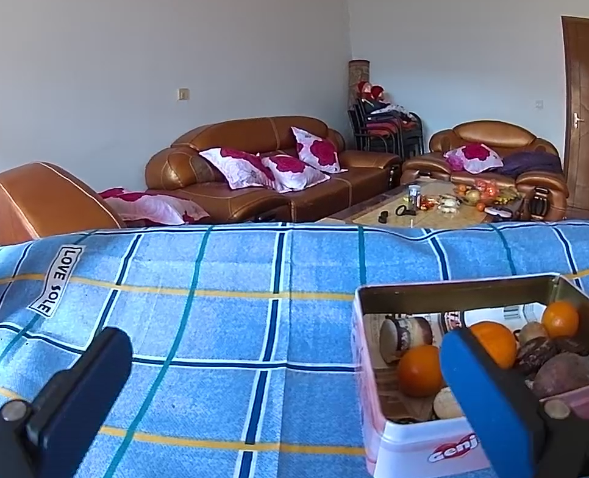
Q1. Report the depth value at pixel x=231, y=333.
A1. 0.31 metres

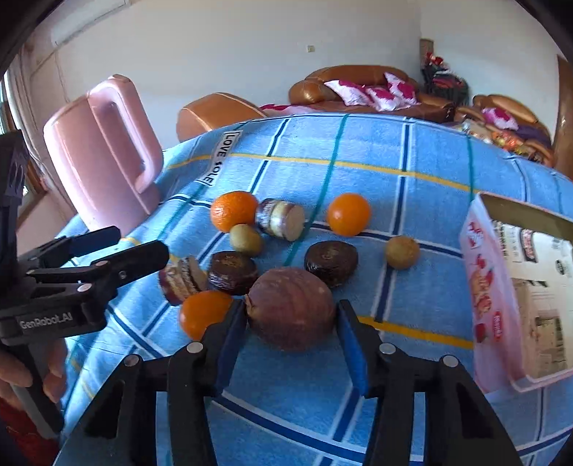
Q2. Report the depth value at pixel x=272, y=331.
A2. 0.10 metres

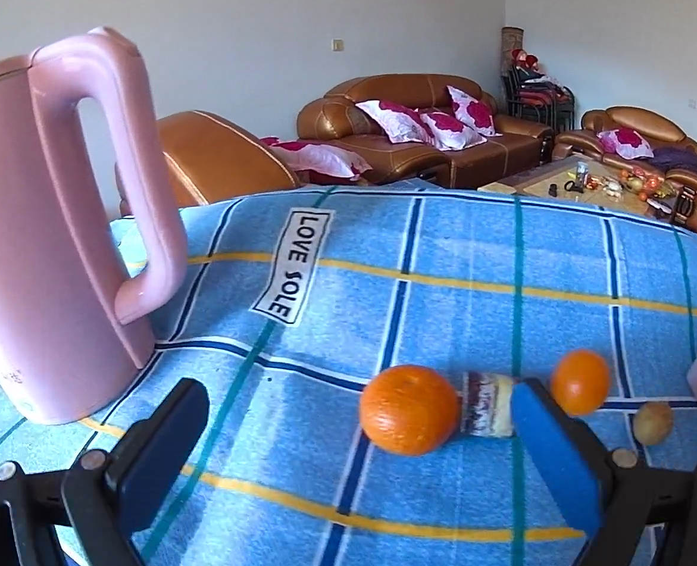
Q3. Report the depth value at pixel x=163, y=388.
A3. 0.20 metres

